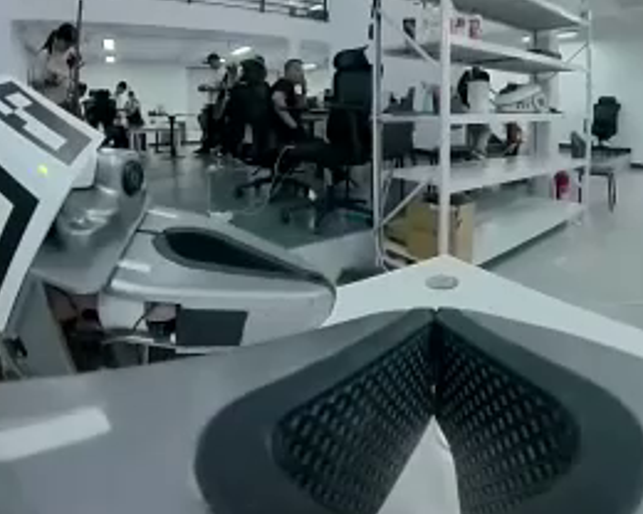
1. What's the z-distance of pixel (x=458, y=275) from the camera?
Approx. 55.7 centimeters.
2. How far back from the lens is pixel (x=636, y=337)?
Approx. 33.3 centimeters.
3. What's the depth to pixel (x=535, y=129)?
Approx. 246.2 centimeters.
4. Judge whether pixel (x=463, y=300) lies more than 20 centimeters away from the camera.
Yep.
